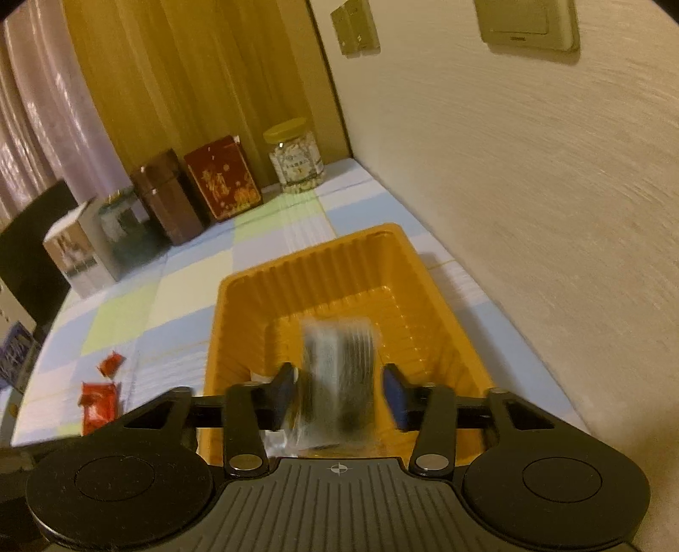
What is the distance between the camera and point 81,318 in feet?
1.751

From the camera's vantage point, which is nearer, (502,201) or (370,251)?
(502,201)

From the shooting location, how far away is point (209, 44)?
19.29 inches

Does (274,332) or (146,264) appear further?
(146,264)

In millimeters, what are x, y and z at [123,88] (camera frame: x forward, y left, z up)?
(480, 458, 413)

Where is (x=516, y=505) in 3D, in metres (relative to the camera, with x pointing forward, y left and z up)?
(0.039, -0.032, -0.040)

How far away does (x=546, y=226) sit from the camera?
19.6cm

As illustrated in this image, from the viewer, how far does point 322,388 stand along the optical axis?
13.0 centimetres

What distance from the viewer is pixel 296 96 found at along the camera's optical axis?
0.611 metres

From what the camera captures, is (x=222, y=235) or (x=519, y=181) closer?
(x=519, y=181)

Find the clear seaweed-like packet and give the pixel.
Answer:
[339,374]

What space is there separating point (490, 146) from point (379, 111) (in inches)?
10.58

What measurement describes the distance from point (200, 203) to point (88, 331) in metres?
0.366

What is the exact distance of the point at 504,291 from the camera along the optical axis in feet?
0.938

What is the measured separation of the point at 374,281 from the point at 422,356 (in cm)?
11.5

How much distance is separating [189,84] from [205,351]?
1.788 feet

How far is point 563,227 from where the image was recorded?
0.584 feet

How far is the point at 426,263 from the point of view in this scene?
1.276 feet
